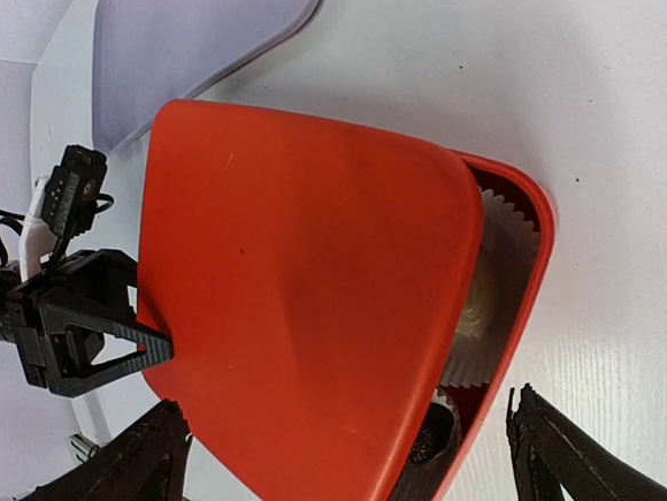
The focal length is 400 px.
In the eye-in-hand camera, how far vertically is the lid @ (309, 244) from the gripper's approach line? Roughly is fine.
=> A correction of 20 millimetres up.
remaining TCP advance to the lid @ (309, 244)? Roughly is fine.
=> Around 62 millimetres forward.
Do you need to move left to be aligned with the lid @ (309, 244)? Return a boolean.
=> true
